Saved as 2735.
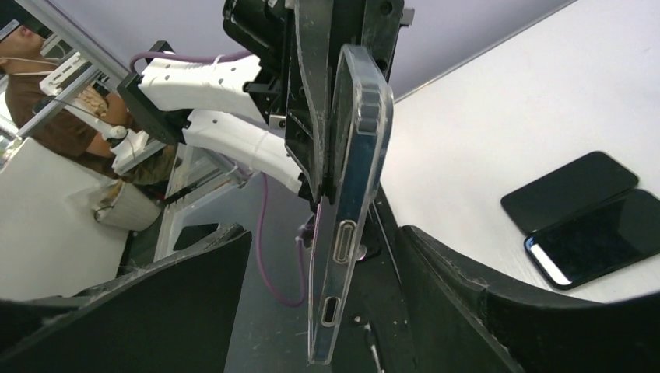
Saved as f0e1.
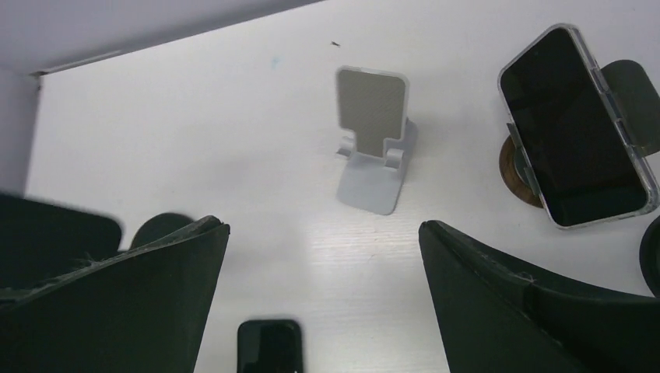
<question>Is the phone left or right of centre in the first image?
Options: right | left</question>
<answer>right</answer>
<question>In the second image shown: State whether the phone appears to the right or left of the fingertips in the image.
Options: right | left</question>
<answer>right</answer>
